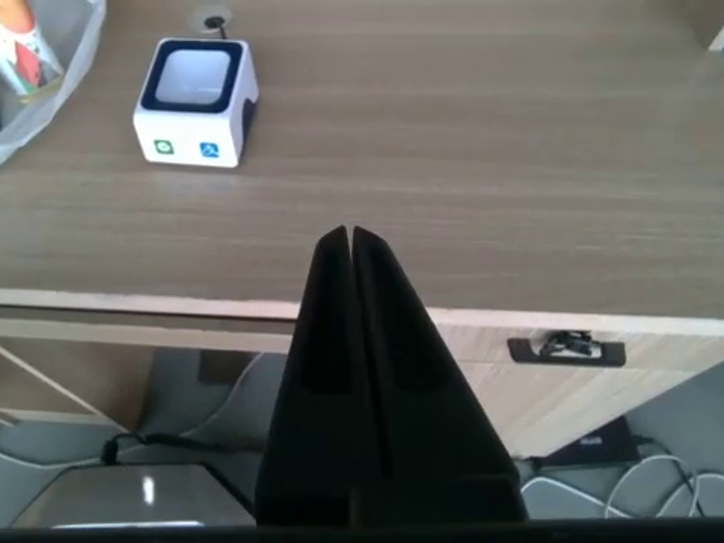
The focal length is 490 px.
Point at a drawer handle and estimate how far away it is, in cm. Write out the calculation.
Location: (569, 349)
Edges: (509, 349), (625, 349)
Apparent size = 625 − 509 = 116 px
Real size ≈ 10.9 cm
Distance = focal length × real size ÷ apparent size = 490 × 10.9 ÷ 116 = 46.0 cm
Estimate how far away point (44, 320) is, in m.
0.509
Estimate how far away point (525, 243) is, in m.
0.440
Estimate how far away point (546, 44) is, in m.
0.590
